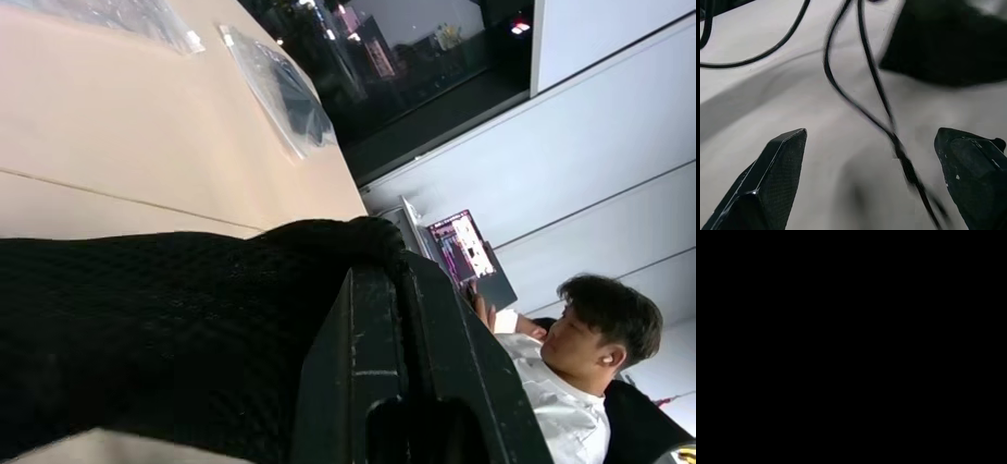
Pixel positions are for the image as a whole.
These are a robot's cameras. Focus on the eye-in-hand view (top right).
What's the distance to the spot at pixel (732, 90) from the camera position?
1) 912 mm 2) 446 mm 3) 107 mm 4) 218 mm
4)

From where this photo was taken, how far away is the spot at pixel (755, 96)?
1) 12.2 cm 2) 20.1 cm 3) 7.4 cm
2)

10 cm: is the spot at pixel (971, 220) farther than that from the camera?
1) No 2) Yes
1)

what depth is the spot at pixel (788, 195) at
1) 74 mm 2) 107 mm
1)

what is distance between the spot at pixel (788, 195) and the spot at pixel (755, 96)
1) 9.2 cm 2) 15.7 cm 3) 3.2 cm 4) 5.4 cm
2)

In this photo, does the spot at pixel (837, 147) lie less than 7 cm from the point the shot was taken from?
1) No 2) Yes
1)

